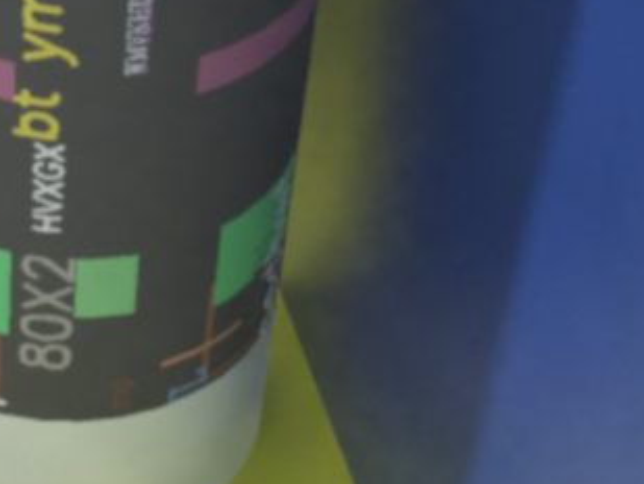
### Please report the distance between the lens and the spot at pixel 7,197. A rough figure will do.
The depth is 400 mm.

### Please report the distance between the lens and the spot at pixel 451,94. A rough figure will do.
The depth is 400 mm.

### Please report the distance between the lens and the spot at pixel 244,126. A rough figure will do.
The depth is 405 mm.

